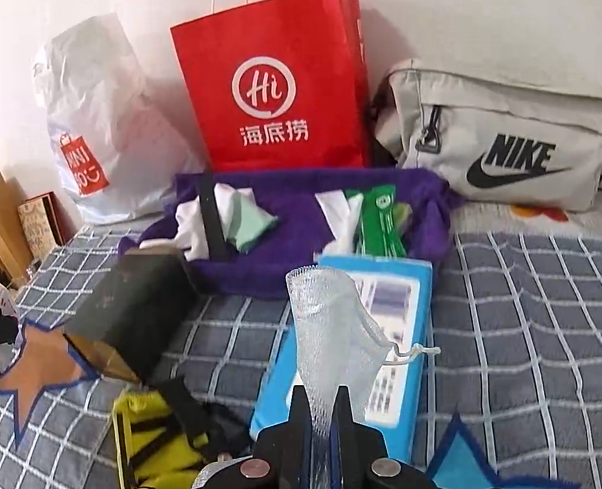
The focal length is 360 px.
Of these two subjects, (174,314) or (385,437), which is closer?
(385,437)

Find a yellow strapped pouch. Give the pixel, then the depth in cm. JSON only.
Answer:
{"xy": [160, 445], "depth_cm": 21.5}

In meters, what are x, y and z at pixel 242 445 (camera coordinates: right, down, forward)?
(-0.041, 0.132, 0.214)

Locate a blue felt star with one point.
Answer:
[490, 483]

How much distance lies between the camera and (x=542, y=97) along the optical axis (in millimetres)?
354

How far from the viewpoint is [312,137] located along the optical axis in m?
0.466

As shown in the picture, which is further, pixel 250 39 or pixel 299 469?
pixel 250 39

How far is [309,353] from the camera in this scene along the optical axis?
0.114m

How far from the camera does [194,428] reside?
8.70 inches

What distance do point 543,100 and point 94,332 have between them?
1.774 ft

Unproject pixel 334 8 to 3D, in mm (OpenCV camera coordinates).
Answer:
(33, -280, 361)

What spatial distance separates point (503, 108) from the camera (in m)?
0.369

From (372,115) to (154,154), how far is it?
12.40 inches

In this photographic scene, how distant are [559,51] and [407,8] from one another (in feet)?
0.796

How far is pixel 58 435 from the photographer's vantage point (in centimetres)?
24.2

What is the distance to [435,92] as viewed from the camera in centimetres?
39.8

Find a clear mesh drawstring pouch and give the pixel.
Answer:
(334, 327)

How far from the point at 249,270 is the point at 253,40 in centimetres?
29.0

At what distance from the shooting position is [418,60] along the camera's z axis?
0.395 metres

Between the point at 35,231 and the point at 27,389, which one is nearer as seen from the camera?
the point at 27,389
